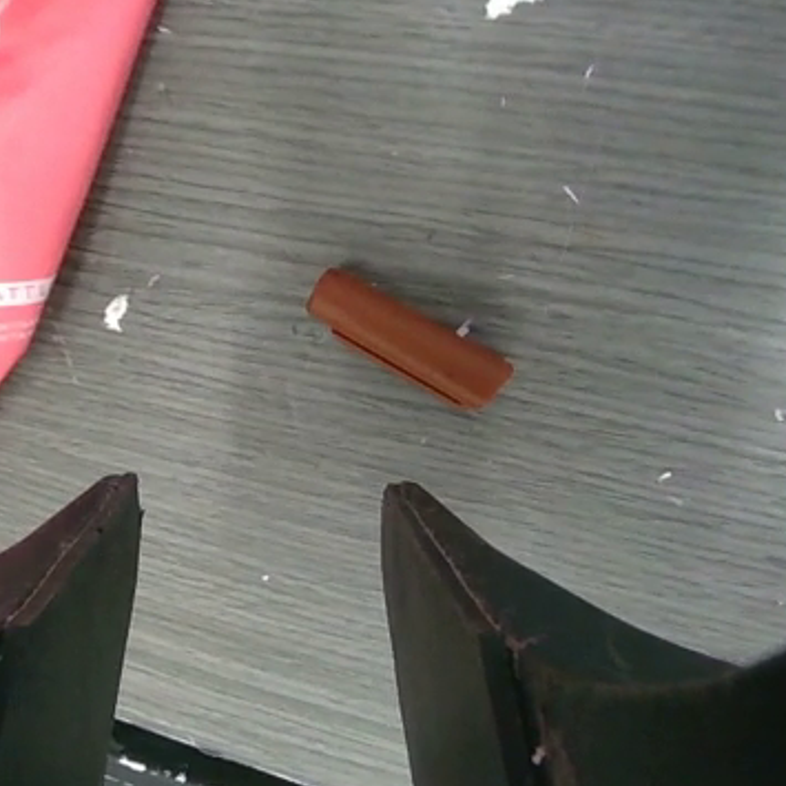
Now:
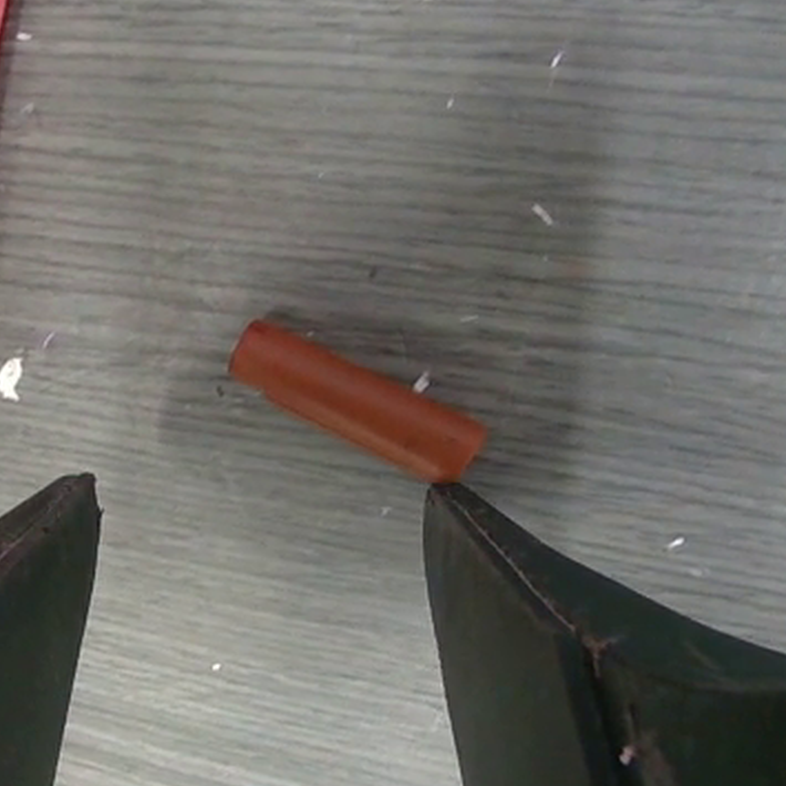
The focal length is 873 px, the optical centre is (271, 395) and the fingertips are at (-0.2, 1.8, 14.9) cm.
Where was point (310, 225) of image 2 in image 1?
[383, 194]
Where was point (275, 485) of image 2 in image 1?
[332, 414]
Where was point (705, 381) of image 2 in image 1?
[693, 337]
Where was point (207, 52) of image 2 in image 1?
[311, 50]
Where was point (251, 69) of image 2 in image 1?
[346, 66]
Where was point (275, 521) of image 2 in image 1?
[329, 446]
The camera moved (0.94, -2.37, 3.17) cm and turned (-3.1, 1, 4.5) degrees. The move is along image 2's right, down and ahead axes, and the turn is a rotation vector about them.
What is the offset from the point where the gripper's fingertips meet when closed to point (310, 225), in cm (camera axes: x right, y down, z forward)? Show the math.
Same point in image 1: (383, 194)
Lens distortion: small
Corrected for the turn = (383, 194) rotated by (3.1, -1, -4.5) degrees = (351, 136)
Disparity in y = 136 - 225 = -89 px
Pixels from centre = 136 - 395 = -259 px
Depth = (focal length * move down - pixels from centre * move ahead) / disparity = (873 * (-2.37) - (-259) * 3.17) / (-89) = (-2069.01 - (-821.03)) / (-89) = -1247.98 / (-89) = 14.0 cm
Right of the camera = (x - centre x) * depth / focal length = (310 - 271) * 14.0 / 873 = 0.6 cm
Down from the camera = (y - centre y) * depth / focal length = (225 - 395) * 14.0 / 873 = -2.7 cm
Offset = (right, down, depth) - fingertips = (0.6, -2.7, 14.0) - (-0.2, 1.8, 14.9) = (0.8, -4.5, -0.9) cm
Would closing now pinch that exact spot? no
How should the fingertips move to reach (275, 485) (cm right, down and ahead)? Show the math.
Same point in image 1: (332, 414)
Lens distortion: small
Corrected for the turn = (332, 414) rotated by (3.1, -1, -4.5) degrees = (316, 363)
Disparity in y = 363 - 485 = -122 px
Pixels from centre = 363 - 395 = -32 px
Depth = (focal length * move down - pixels from centre * move ahead) / disparity = (873 * (-2.37) - (-32) * 3.17) / (-122) = (-2069.01 - (-101.44)) / (-122) = -1967.57 / (-122) = 16.1 cm
Right of the camera = (x - centre x) * depth / focal length = (275 - 271) * 16.1 / 873 = 0.1 cm
Down from the camera = (y - centre y) * depth / focal length = (485 - 395) * 16.1 / 873 = 1.7 cm
Offset = (right, down, depth) - fingertips = (0.1, 1.7, 16.1) - (-0.2, 1.8, 14.9) = (0.3, -0.1, 1.2) cm
Would closing now pinch that exact spot? maybe
